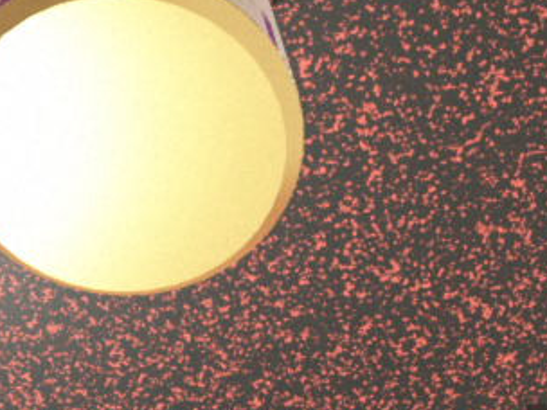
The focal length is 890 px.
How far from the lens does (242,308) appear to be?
13.10 inches

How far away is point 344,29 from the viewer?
28.2 cm

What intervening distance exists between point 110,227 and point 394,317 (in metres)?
0.181

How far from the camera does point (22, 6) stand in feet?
0.522

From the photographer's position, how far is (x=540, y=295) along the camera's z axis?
342mm

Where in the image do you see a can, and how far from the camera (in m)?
(126, 96), 0.168 m

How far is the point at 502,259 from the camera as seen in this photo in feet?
1.091

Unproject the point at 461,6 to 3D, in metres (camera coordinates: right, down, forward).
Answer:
(0.058, -0.062, 0.282)

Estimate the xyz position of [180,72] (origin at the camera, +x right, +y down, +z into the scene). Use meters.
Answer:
(-0.018, -0.025, 0.167)

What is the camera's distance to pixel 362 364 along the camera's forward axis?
1.153 ft

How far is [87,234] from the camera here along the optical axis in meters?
0.183

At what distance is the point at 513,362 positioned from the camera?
357 mm
